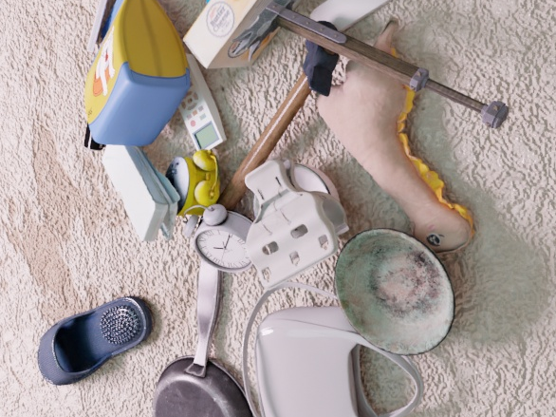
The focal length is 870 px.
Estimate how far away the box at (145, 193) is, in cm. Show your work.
Opposite edges: (123, 145), (168, 238)
Physical size ~ 14.6 cm
Size in the image = sqrt((168 - 123)**2 + (238 - 145)**2) = 103 px
Distance = focal length * physical size / size in the image = 870 * 14.6 / 103 = 123.3 cm
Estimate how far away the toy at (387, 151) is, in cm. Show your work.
Opposite edges: (343, 75), (472, 235)
Physical size ~ 24.5 cm
Size in the image = sqrt((472 - 343)**2 + (235 - 75)**2) = 206 px
Distance = focal length * physical size / size in the image = 870 * 24.5 / 206 = 103.5 cm
